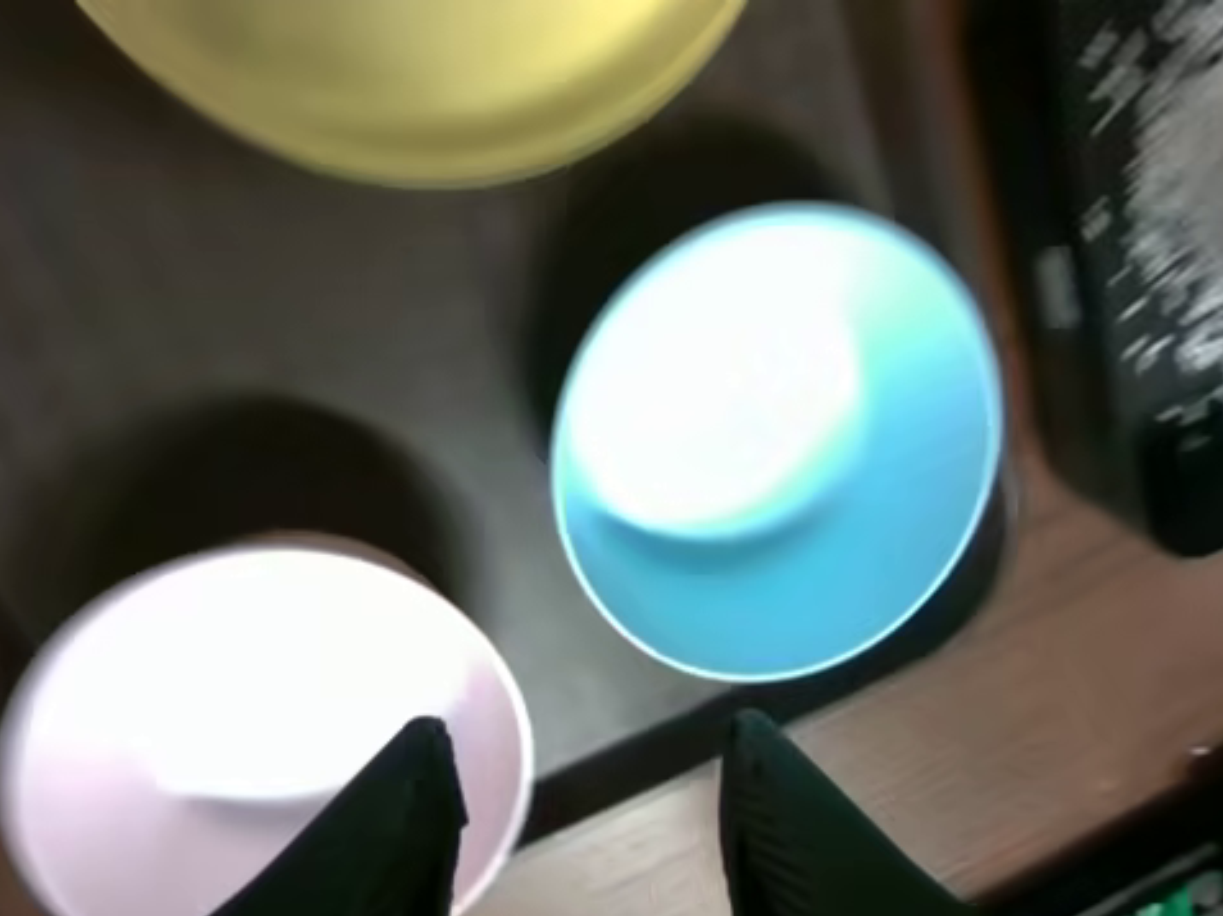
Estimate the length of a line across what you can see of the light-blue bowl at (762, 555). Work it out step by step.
True size ≈ 12.2 cm
Edge pixels: (639, 647), (912, 237)
Apparent size = √((912 - 639)² + (647 - 237)²) = 493 px
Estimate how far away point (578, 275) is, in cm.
23.2
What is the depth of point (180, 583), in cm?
18.9
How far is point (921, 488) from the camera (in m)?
0.23
